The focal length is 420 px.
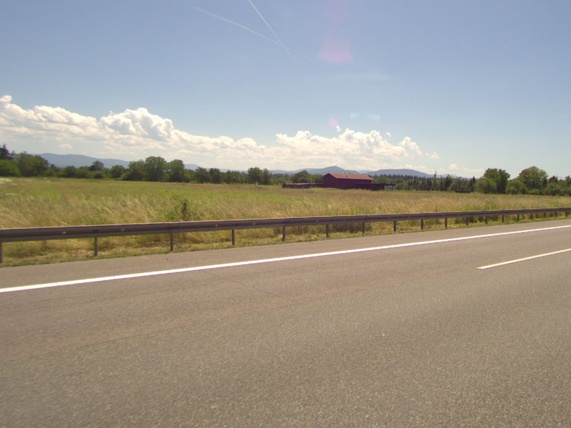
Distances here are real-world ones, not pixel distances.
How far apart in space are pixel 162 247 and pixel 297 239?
4203 millimetres

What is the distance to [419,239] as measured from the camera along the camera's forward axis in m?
14.3

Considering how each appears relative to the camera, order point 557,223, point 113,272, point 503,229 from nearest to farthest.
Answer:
point 113,272
point 503,229
point 557,223

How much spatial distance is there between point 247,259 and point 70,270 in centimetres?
364

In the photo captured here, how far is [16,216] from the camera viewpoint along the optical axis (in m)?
14.0

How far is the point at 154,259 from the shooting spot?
1048 centimetres

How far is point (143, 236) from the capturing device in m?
14.1

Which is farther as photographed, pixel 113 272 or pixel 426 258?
pixel 426 258

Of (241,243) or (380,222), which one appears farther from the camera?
(380,222)

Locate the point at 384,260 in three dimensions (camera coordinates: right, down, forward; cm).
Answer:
(227, 103, 958)

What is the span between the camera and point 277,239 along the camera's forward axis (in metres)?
14.4

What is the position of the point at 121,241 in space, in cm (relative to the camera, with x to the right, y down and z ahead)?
(-493, 79, 1348)

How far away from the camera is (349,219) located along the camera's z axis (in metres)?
16.4

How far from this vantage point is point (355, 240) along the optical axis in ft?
45.6

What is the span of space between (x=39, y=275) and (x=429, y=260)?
8.04 metres

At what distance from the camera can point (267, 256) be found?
35.1 ft

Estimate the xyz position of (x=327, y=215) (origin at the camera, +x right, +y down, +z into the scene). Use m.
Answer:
(1.58, 0.04, 15.71)

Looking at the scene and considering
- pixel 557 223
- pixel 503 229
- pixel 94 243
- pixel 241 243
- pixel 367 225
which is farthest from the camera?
pixel 557 223

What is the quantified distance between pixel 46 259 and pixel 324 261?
6.37 m

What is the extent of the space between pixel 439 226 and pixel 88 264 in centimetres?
1580

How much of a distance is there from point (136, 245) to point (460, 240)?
10.6 m

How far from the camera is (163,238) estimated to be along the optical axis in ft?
47.0

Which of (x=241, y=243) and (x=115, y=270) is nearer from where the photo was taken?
(x=115, y=270)
